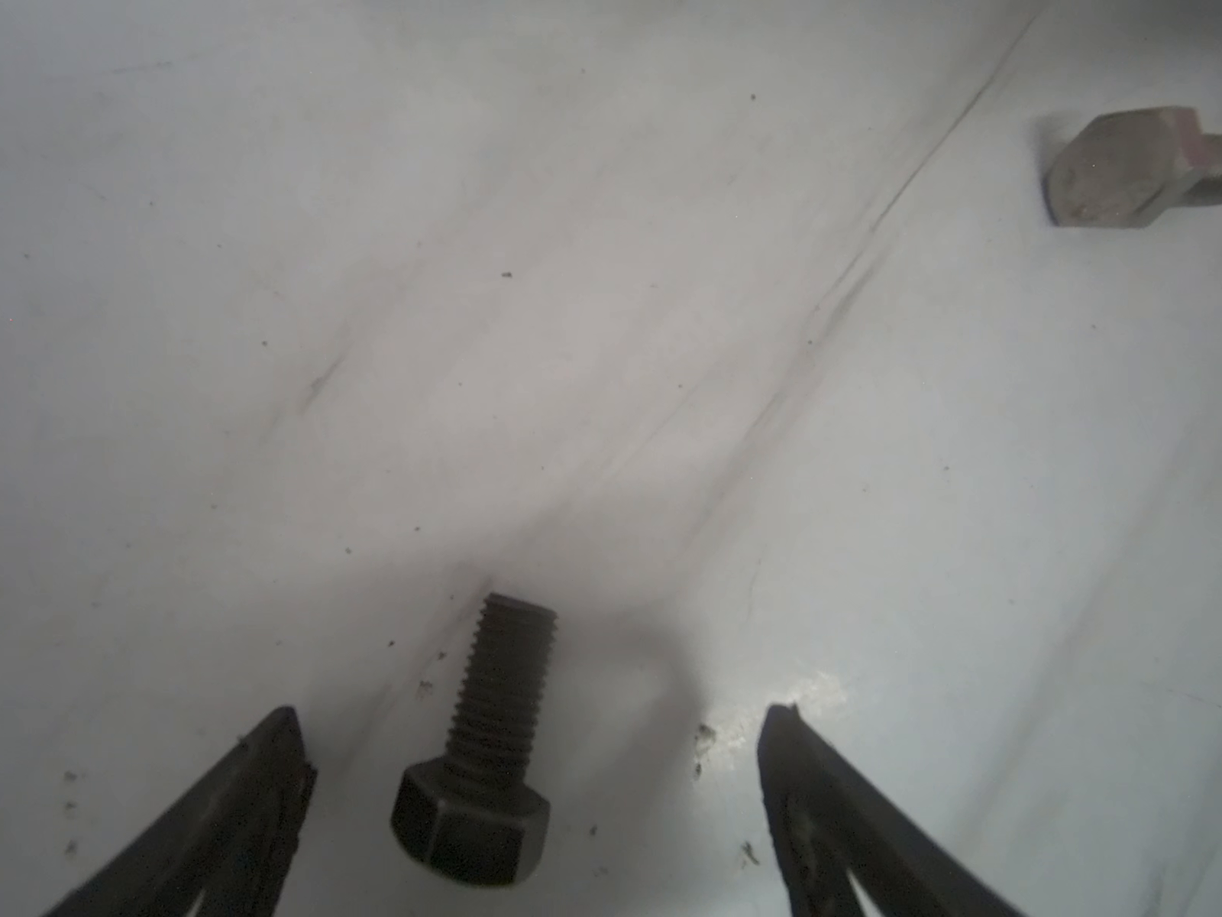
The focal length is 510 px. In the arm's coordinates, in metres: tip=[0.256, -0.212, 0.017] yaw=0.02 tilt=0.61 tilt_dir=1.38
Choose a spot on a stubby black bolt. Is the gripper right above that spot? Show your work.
Stubby black bolt: at (476, 753)
Spot straight below the gripper: (535, 738)
Gap right in the picture ~ -0.011 m
Gap up in the picture ~ 0.001 m
Picture right, in the arm's axes = (cos(yaw), sin(yaw)) = (cos(0.02), sin(0.02)) = (1.000, 0.020)
Picture up, in the arm's axes = (-sin(yaw), cos(yaw)) = (-0.020, 1.000)
Move = gap right * picture right + gap up * picture up = -0.011 * (1.000, 0.020) + 0.001 * (-0.020, 1.000) = (-0.011, 0.001) m
Goal = tip + move = (0.256, -0.212) + (-0.011, 0.001) = (0.245, -0.211) m
Distance to move = sqrt((-0.011)**2 + 0.001**2) = 0.011 m
Lined up (within 0.02 m)? 0.011 < 0.02, so yes
